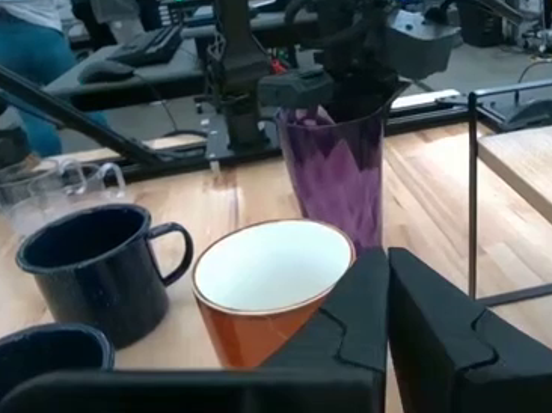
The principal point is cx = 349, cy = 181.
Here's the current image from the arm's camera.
- Tell me where the orange mug is, measured from the fingertips: x, y, z in meters, camera axes x right, y down, z forward.
= (-0.055, 0.031, 0.168)
- Write the position of the cup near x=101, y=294 relative to the camera as x, y, z, in meters, using the axes x right, y down, z forward.
= (-0.188, 0.085, 0.374)
